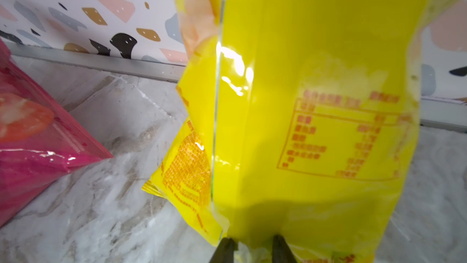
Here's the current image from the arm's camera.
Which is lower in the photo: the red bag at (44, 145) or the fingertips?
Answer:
In the photo, the fingertips appear lower than the red bag at (44, 145).
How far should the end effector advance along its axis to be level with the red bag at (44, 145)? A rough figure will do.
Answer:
2 inches or so.
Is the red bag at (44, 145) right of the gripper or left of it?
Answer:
Looks like left.
